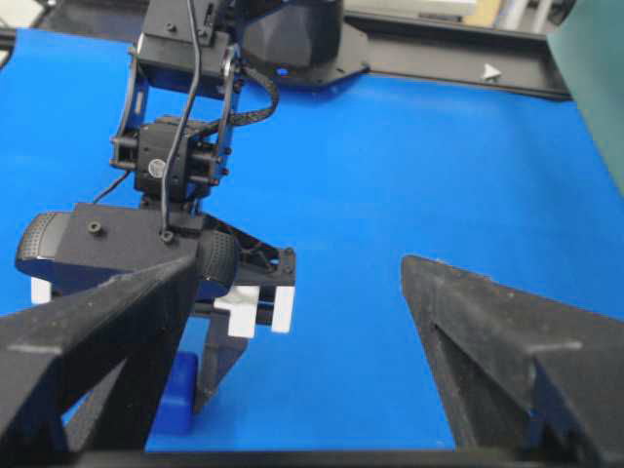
the point at (310, 437) depth value	408mm
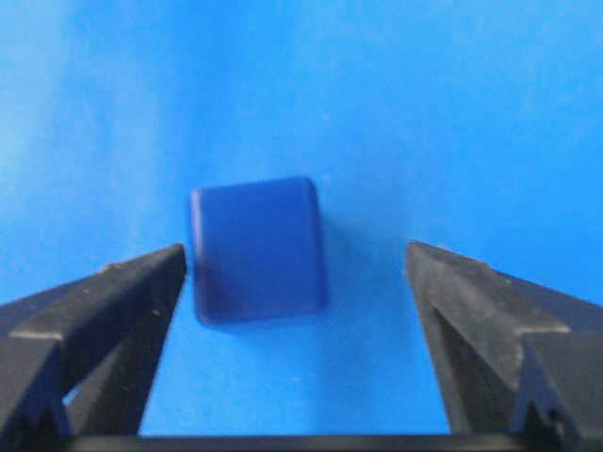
the point at (466, 402) depth value	118mm
